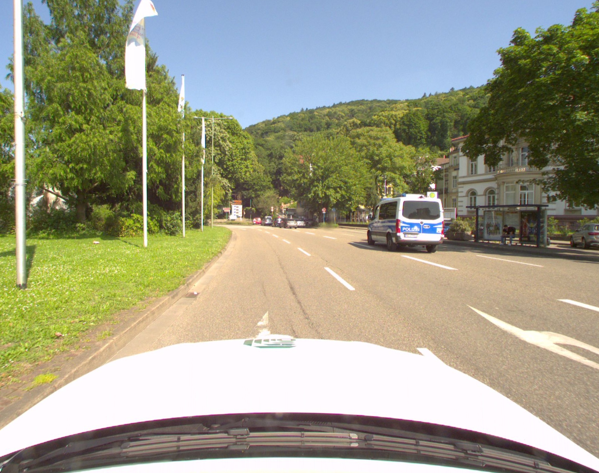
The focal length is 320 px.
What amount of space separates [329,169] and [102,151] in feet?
125

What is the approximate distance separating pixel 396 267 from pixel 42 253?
10803 millimetres

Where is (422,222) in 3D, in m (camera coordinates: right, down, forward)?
(4.85, -0.57, 13.55)

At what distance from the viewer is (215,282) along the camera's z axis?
7.42m

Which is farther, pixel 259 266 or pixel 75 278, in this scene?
pixel 259 266

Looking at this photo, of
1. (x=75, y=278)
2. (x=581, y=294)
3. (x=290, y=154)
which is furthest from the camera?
(x=290, y=154)

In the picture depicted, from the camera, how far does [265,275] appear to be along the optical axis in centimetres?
854

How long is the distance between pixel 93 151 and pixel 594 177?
21.2 meters

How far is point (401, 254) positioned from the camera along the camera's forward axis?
13.3 meters

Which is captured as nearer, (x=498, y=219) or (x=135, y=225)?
(x=135, y=225)

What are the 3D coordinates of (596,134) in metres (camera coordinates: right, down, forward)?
(12.27, -4.24, 14.67)

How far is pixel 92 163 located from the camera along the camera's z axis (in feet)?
44.8

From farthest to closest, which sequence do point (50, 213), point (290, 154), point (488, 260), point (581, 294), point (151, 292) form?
point (290, 154) > point (50, 213) > point (488, 260) > point (581, 294) > point (151, 292)

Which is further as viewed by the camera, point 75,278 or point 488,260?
point 488,260

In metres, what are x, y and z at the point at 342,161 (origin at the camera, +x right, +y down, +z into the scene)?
(6.56, -11.80, 51.46)

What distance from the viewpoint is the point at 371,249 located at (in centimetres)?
1520

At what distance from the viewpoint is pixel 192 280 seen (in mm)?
7190

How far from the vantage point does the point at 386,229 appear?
15.2m

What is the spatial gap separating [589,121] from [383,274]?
10.5 meters

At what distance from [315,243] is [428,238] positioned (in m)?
6.18

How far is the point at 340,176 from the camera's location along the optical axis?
173 ft

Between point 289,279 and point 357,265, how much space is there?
10.3 ft

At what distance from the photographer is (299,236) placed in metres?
24.0
